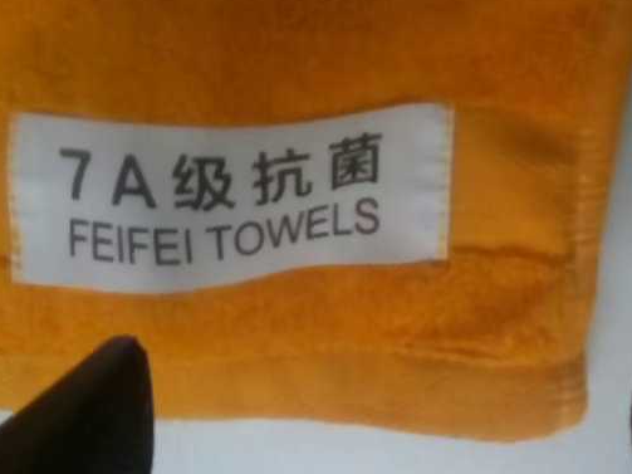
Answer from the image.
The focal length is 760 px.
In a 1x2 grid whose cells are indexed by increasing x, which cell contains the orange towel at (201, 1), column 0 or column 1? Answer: Column 0
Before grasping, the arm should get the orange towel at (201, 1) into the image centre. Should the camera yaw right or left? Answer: Left
